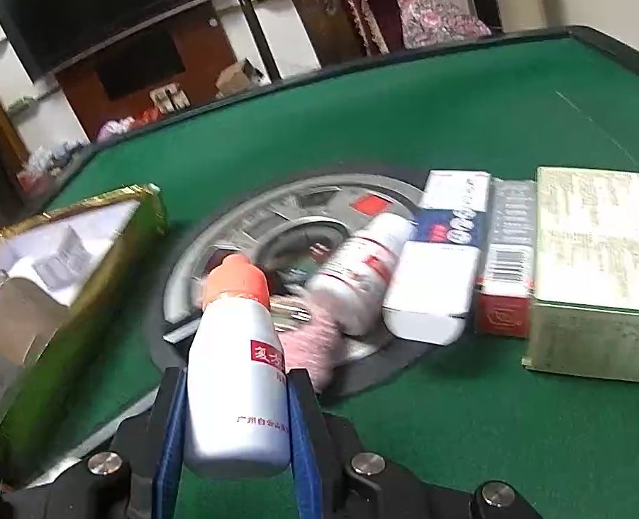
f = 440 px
So is point (401, 20) further from the camera than 200 centimetres, would you say? True or false?
False.
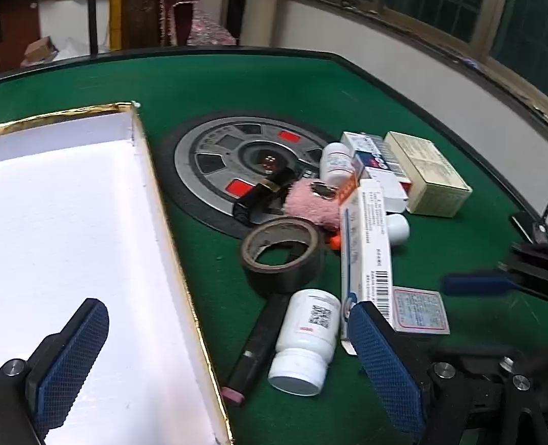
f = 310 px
So is point (234, 371) further from the camera than 8.8 centimetres, would you say? True or false?
True.
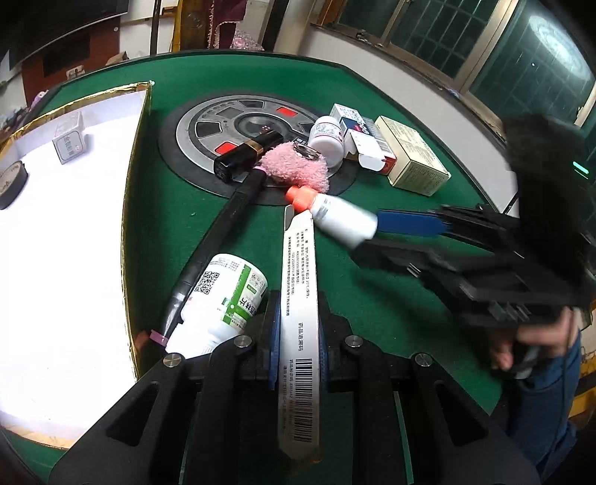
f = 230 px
So is point (456, 114) further from the camera than 200 centimetres, would you say? True or false?
False.
